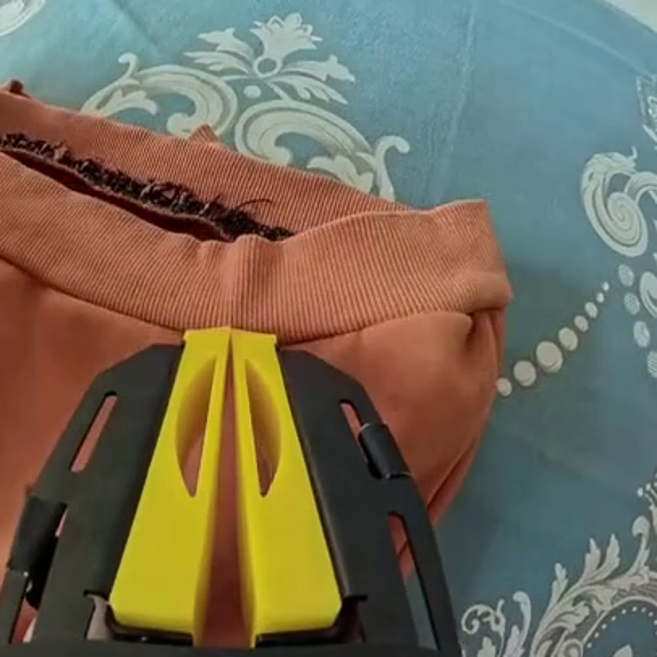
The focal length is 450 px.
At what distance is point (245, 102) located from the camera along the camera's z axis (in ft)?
1.173

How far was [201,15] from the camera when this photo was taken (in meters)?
0.386

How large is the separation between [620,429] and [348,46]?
0.402 m

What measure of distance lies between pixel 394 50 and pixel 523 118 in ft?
0.447

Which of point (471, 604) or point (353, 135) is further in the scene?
point (353, 135)

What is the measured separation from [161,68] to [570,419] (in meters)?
0.450

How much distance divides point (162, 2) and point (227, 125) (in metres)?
0.202

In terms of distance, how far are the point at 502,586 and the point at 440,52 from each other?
1.489 ft

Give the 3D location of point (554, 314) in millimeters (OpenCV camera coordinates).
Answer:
(175, -11, 335)

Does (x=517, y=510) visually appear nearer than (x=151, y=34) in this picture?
Yes

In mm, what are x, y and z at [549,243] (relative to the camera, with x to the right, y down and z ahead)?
(183, -68, 353)

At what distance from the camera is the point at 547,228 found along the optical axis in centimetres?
35.7

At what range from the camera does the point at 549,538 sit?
0.282 metres

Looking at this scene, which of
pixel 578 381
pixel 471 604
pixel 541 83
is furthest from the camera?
pixel 541 83

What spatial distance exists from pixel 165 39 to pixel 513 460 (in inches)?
18.51

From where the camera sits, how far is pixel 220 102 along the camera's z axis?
0.355m

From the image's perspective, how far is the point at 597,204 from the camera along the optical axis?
0.373m

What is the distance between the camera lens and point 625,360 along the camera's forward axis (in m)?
0.332

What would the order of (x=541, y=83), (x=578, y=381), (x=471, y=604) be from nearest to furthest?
(x=471, y=604), (x=578, y=381), (x=541, y=83)

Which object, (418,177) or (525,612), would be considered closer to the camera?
(525,612)

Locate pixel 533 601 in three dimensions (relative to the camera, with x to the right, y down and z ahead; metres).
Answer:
(0.150, 0.181, 0.267)

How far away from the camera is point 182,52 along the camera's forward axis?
0.368 m

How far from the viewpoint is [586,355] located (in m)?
0.328
